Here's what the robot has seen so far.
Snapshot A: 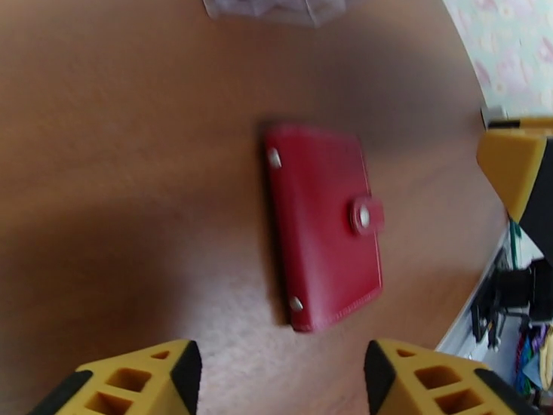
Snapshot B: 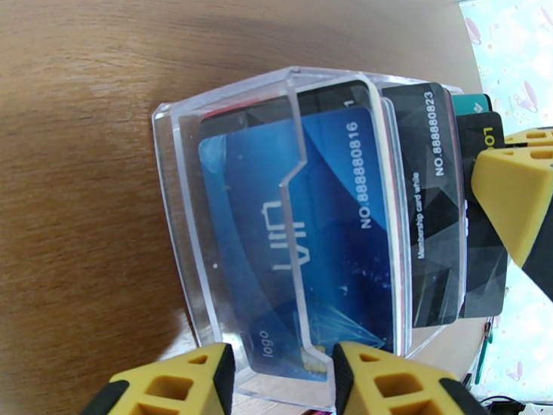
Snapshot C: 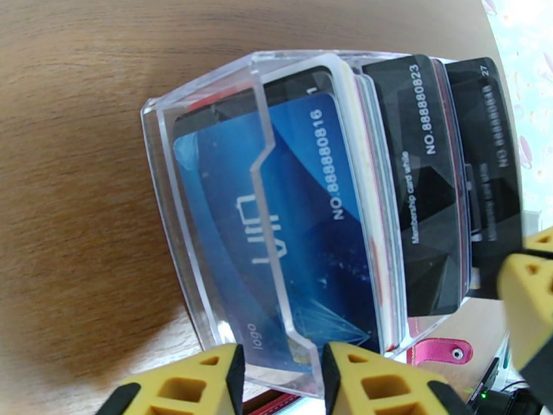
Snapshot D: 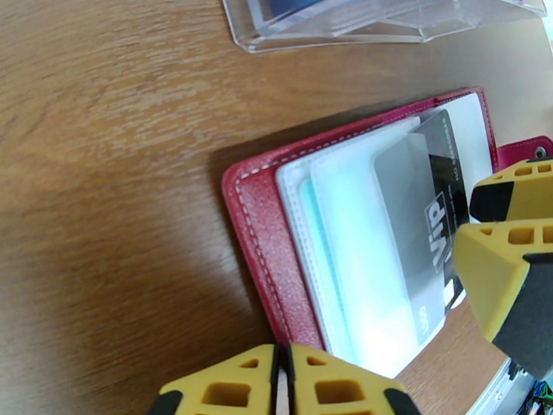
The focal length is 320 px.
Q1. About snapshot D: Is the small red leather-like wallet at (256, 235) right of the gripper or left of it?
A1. left

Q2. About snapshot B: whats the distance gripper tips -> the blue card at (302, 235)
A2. around 41 mm

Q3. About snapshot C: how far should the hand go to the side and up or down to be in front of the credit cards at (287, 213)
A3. left: 2 mm, up: 45 mm

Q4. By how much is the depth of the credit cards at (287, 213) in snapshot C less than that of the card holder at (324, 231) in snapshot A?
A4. 85 mm

